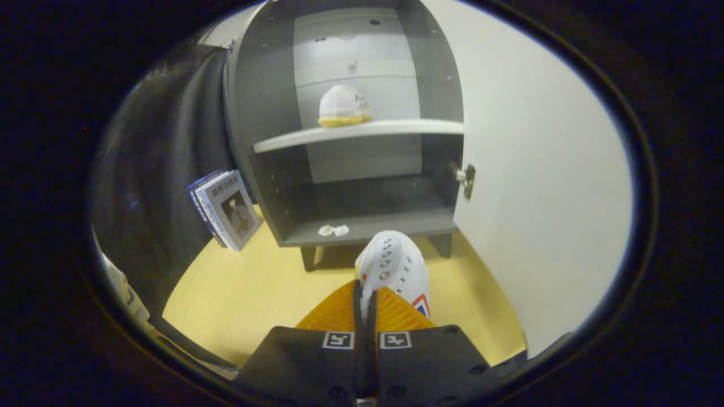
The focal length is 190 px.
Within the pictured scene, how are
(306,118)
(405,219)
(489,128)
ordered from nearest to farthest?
(489,128), (405,219), (306,118)

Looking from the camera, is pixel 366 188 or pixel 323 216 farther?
pixel 366 188

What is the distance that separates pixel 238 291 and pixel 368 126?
494 millimetres

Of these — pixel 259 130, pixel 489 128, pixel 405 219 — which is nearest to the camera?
pixel 489 128

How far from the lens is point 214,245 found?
492 mm

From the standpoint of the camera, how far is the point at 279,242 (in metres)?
0.315

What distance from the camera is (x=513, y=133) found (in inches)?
5.49

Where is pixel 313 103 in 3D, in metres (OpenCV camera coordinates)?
(-0.148, -0.338, 0.414)

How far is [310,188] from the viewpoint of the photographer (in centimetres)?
50.7

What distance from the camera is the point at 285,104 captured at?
334 mm

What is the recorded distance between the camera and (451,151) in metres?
0.312

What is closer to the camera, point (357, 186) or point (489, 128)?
point (489, 128)

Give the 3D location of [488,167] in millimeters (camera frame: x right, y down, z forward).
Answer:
(161, -66, 202)

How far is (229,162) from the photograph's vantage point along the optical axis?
0.707 meters

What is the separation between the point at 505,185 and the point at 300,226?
0.358 metres

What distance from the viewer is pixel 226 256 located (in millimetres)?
447

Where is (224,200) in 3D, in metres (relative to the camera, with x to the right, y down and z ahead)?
(-0.405, -0.034, 0.415)

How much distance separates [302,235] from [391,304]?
0.856 feet

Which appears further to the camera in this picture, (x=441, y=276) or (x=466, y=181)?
(x=441, y=276)

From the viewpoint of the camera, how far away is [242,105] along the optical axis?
0.187 metres

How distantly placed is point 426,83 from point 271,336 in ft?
1.753

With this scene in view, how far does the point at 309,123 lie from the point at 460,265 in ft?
1.870

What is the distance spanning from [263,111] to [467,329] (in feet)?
1.914
